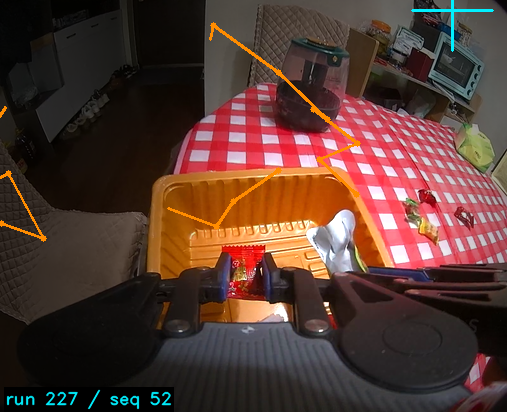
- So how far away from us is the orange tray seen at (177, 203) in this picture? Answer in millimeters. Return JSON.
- {"value_mm": 237}
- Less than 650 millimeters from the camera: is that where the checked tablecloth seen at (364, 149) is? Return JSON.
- {"value": true}
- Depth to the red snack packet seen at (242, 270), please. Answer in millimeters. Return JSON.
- {"value_mm": 144}
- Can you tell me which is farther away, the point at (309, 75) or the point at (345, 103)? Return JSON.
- {"value": "point at (345, 103)"}
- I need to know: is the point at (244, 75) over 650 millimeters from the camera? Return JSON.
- {"value": true}
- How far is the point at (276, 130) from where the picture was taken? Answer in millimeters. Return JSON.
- {"value_mm": 418}
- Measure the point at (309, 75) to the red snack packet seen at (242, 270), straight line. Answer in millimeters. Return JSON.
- {"value_mm": 331}
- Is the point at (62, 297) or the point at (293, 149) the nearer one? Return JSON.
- {"value": "point at (293, 149)"}
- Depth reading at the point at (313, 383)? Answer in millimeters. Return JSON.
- {"value_mm": 39}
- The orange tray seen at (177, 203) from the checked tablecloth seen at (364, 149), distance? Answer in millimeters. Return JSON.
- {"value_mm": 366}
